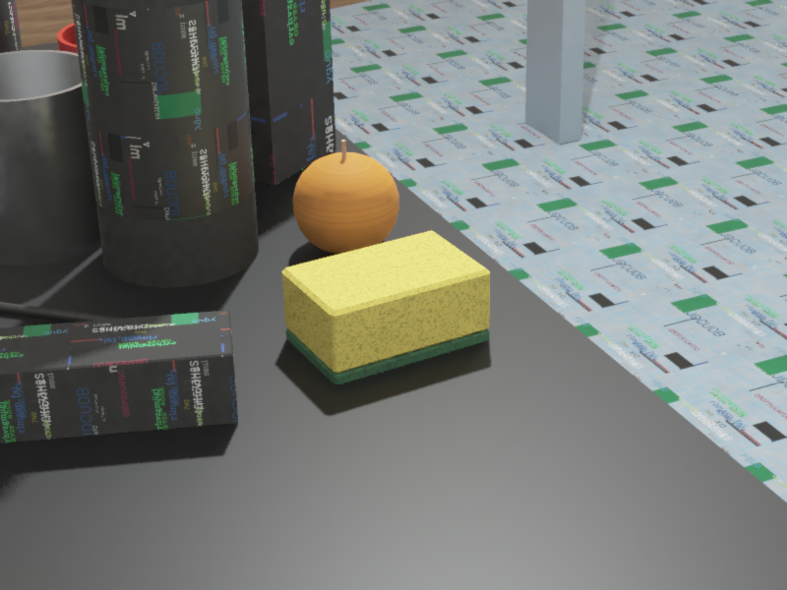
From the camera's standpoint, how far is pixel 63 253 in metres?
0.85

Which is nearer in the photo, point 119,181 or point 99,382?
point 99,382

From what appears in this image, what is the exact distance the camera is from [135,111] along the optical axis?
77.9cm

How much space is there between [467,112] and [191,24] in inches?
107.57

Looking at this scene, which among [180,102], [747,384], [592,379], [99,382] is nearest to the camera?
[99,382]

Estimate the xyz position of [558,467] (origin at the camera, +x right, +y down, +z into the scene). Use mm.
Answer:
(72, 75, 660)

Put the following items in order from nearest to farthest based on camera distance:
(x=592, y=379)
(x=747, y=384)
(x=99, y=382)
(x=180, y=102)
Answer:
1. (x=99, y=382)
2. (x=592, y=379)
3. (x=180, y=102)
4. (x=747, y=384)

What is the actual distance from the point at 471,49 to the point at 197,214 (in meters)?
3.14

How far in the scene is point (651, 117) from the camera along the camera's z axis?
341.1cm

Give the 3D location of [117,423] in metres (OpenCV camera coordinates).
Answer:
(-0.125, 0.058, 0.689)

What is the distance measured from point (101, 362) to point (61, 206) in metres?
0.19

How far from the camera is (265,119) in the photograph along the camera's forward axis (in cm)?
92.8

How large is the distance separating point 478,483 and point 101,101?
294 mm

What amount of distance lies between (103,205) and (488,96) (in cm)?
279.5

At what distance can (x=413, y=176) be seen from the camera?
123.56 inches

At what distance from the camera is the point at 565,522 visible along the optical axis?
624 millimetres

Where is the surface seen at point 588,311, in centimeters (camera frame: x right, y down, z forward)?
(33.3, 2.8, 259.0)

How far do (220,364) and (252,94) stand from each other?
0.29m

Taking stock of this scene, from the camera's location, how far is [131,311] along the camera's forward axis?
801mm

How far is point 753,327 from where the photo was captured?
8.280 feet

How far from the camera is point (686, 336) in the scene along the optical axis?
2502 millimetres

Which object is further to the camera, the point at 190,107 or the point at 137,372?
the point at 190,107
